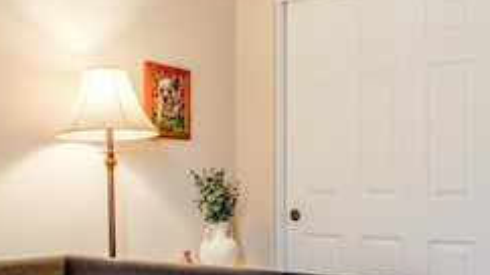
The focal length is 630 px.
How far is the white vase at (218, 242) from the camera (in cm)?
281.8
